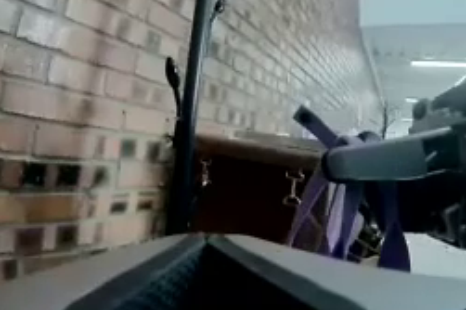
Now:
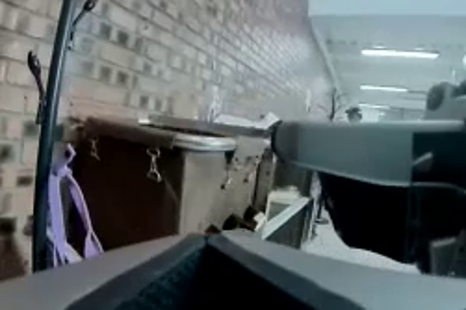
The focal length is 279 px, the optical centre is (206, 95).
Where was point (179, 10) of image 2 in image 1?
[260, 19]
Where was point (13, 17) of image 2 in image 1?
[113, 21]
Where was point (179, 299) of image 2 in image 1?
on the gripper
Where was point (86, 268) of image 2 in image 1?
on the gripper
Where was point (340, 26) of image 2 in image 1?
[388, 37]
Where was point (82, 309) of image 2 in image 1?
on the gripper
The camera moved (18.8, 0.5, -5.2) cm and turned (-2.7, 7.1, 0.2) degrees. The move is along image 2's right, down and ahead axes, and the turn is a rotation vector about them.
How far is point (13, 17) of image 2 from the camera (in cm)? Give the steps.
Same point in image 1: (113, 21)
Lens distortion: too large to triangulate
Depth ≈ 56.0 cm
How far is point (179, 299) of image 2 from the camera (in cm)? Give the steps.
Same point in image 1: it moves with the camera, so can't triangulate
Depth ≈ 9.0 cm
